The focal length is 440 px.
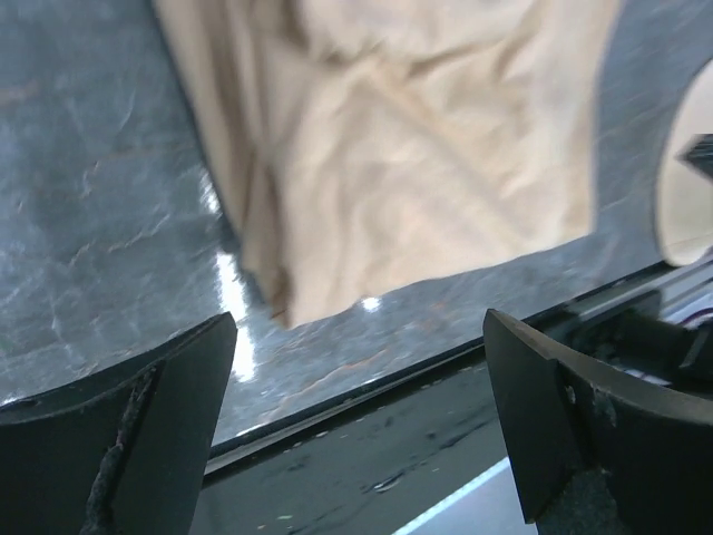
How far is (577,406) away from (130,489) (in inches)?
3.46

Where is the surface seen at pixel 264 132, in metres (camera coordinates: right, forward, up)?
(-0.042, 0.186, 0.058)

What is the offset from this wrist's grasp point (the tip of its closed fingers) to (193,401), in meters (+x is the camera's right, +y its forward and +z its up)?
(-0.042, -0.037, -0.016)

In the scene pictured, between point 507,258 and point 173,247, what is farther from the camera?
point 507,258

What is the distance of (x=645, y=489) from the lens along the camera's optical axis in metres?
0.07

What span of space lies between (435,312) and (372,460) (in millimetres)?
115

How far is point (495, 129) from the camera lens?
0.846 ft

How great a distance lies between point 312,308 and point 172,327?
7.0 centimetres

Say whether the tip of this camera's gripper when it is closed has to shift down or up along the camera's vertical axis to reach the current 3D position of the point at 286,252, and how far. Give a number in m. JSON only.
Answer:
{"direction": "up", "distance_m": 0.026}

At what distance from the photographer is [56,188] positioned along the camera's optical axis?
6.92 inches

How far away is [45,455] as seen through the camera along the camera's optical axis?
6.1 centimetres

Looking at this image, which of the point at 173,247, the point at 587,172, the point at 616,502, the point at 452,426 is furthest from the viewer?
the point at 452,426

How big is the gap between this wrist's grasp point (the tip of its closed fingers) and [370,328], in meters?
0.14

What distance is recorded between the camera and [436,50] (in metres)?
0.19

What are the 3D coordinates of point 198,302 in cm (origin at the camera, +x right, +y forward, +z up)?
(-8.2, 21.9, -1.7)

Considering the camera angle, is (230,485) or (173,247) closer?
(173,247)

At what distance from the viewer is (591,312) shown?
44.9 cm

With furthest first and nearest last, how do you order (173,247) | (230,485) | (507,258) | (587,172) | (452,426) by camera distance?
(452,426) → (587,172) → (507,258) → (230,485) → (173,247)

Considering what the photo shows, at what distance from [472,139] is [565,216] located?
105 millimetres

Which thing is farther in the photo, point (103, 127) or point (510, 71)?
point (510, 71)

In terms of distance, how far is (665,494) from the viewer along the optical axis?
0.06m

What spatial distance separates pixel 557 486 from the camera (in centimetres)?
9.4

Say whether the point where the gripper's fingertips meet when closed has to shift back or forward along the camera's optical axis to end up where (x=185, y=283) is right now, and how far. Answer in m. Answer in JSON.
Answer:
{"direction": "forward", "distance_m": 0.064}

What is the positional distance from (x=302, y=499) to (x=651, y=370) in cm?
37.1

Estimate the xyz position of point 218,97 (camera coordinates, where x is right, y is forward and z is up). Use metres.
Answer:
(-0.064, 0.193, 0.076)

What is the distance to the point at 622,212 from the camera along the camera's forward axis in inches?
17.76

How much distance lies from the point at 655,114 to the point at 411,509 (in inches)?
17.84
